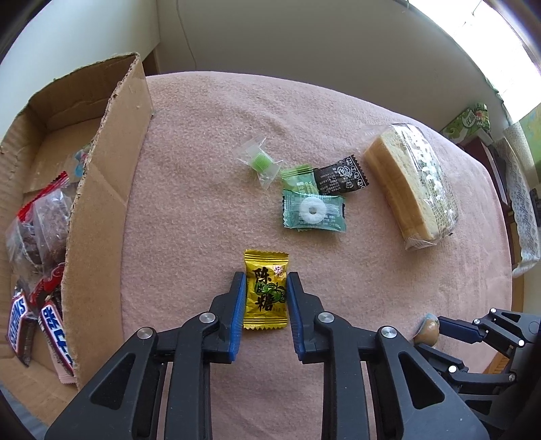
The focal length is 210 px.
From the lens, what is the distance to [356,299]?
0.479ft

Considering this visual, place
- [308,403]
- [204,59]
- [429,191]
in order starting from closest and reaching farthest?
[308,403] → [429,191] → [204,59]

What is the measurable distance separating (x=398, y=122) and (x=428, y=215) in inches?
6.41

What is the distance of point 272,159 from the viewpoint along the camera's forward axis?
155 mm

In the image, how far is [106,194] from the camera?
3.44 inches

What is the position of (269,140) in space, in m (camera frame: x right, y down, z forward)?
(0.003, -0.072, 0.167)

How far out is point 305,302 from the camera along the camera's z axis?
9.4cm

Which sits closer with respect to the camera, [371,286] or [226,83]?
[371,286]

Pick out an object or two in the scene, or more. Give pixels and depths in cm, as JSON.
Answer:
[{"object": "yellow candy", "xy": [265, 293], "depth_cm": 11.9}]

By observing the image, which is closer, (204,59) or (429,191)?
(429,191)

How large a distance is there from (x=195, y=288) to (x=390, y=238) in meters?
0.163

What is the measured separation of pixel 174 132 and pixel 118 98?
79 millimetres

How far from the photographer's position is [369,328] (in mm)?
141

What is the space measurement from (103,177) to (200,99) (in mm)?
132

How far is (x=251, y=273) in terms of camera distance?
121 millimetres

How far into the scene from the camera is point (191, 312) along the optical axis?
123 millimetres

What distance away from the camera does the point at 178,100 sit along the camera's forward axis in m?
0.165

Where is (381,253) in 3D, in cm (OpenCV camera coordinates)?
(10.0, 2.4, 16.0)
